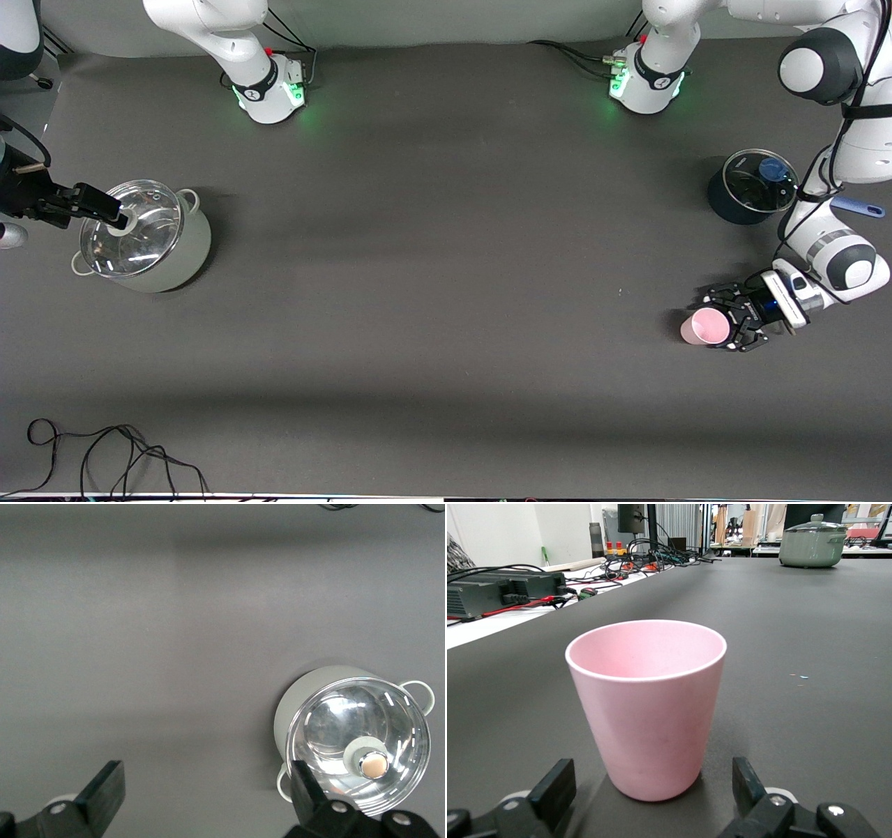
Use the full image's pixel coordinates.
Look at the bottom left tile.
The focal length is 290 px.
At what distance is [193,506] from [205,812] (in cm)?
64.4

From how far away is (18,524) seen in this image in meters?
0.546

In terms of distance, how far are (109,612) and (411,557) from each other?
0.604 m

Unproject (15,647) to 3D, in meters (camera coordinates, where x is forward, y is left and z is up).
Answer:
(0.585, 0.432, 0.047)

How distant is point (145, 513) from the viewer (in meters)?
0.542

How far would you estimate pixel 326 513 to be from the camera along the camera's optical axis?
53.9 centimetres

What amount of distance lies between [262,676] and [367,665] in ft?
0.713

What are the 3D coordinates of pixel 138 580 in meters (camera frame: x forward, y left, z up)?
(0.561, 0.167, 0.179)

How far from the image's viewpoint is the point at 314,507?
1.762ft

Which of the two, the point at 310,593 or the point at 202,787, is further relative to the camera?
the point at 202,787

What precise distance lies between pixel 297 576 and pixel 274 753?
0.373 metres

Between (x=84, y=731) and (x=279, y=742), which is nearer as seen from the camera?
(x=279, y=742)

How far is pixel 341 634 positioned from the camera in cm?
57.5

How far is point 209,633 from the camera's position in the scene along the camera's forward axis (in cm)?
57.7

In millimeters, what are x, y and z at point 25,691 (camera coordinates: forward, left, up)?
(600, 420, -46)

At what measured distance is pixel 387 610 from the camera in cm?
56.6

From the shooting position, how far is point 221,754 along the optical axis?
2.028ft

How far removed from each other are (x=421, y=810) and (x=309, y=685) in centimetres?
42.5

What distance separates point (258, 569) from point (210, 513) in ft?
0.464

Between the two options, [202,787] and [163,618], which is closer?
[163,618]

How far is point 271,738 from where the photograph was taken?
61.2cm
